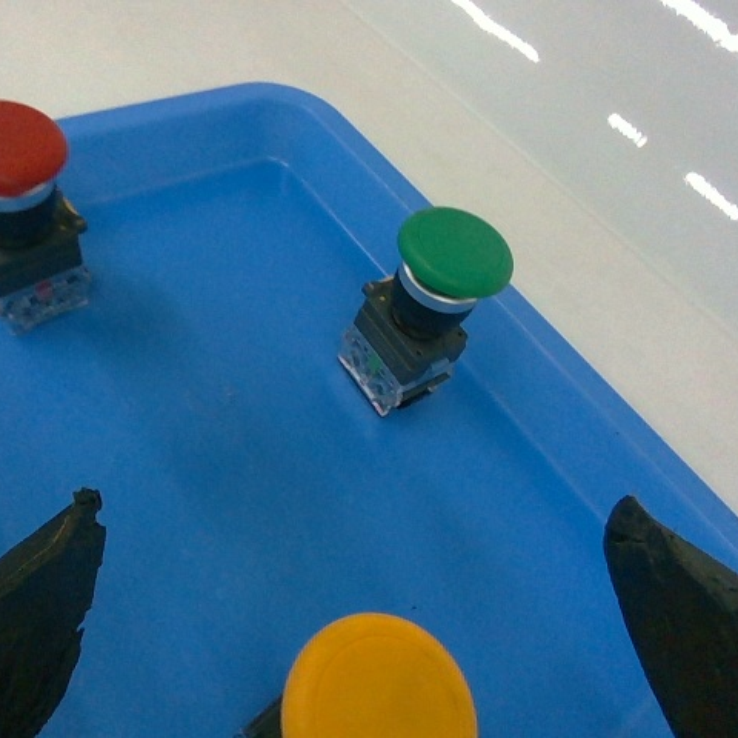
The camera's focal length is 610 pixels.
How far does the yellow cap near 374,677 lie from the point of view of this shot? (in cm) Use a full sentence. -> From where the picture was taken, the yellow cap near 374,677 is about 11.9 centimetres away.
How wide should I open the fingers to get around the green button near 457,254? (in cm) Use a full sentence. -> The real width of the green button near 457,254 is roughly 3.8 centimetres.
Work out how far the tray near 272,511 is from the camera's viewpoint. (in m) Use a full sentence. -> Relative to the camera, the tray near 272,511 sits at a depth of 0.214 metres.
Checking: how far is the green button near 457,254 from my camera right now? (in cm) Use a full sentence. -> In this image, the depth of the green button near 457,254 is roughly 19.5 centimetres.
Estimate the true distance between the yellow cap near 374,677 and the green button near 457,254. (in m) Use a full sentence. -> Measured point to point, the yellow cap near 374,677 and the green button near 457,254 are 0.130 metres apart.
